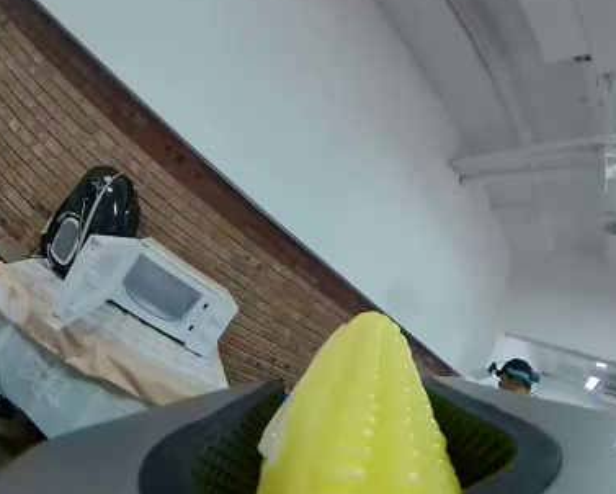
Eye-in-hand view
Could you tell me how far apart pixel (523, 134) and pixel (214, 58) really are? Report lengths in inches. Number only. 82.7
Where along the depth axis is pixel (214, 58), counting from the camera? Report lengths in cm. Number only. 96.6
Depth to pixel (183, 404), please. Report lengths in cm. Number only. 7.9
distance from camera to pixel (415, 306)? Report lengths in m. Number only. 1.670
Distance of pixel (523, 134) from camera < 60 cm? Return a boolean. False
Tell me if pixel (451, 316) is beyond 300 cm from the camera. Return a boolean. False
